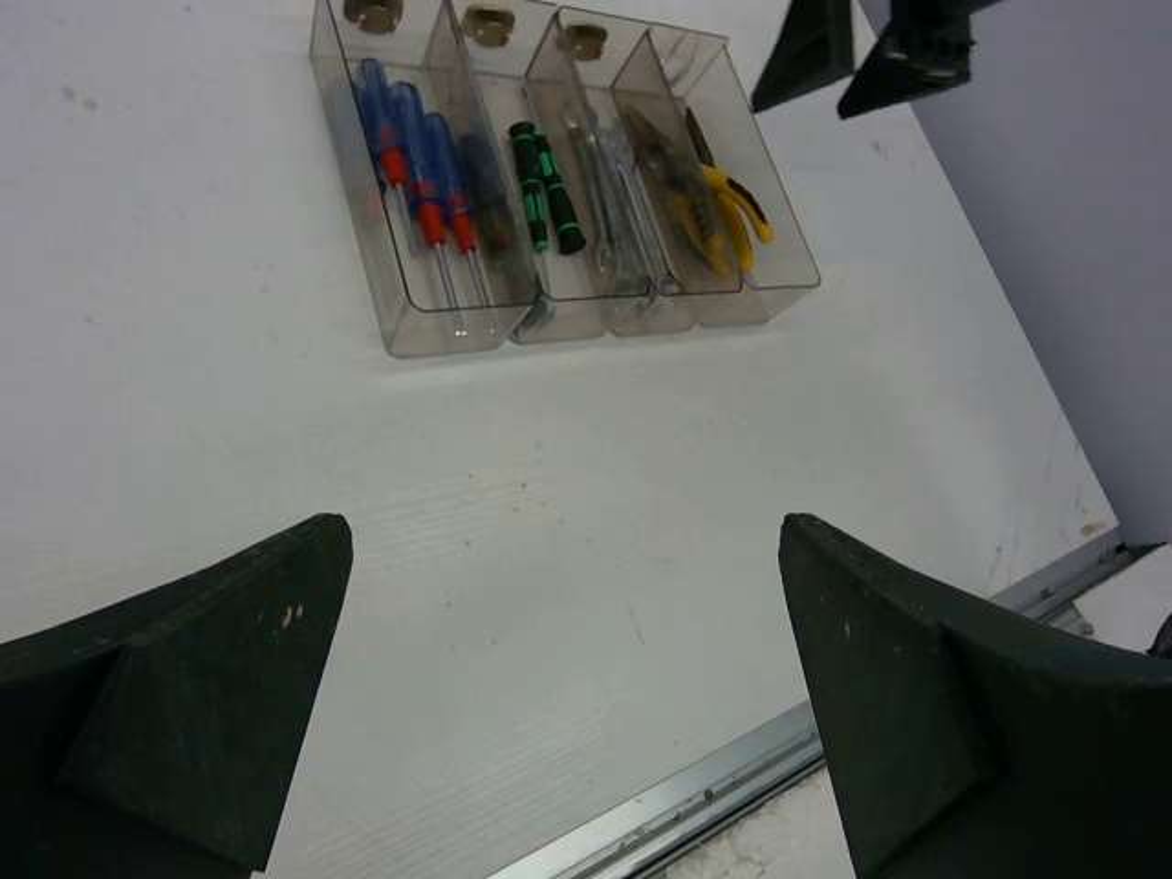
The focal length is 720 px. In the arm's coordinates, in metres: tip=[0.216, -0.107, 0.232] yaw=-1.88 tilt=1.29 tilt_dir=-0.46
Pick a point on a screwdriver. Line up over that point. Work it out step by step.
Screwdriver: at (405, 96)
Where the gripper would land: (360, 643)
Gap right in the image ≈ -0.013 m (measured parallel to the ground, though from here the point appears right of the landing spot)
Gap up in the image ≈ 0.337 m
Image right, in the arm's axes = (cos(yaw), sin(yaw)) = (cos(-1.88), sin(-1.88)) = (-0.304, -0.953)
Image up, in the arm's axes = (-sin(yaw), cos(yaw)) = (0.953, -0.304)
Move = gap right * image right + gap up * image up = -0.013 * (-0.304, -0.953) + 0.337 * (0.953, -0.304) = (0.325, -0.090) m
Target = tip + move = (0.216, -0.107) + (0.325, -0.090) = (0.541, -0.197) m
Distance to move = sqrt(0.325^2 + (-0.090)^2) = 0.337 m
Lined up to begin with (within 0.02 m)? 0.337 >= 0.02, so no
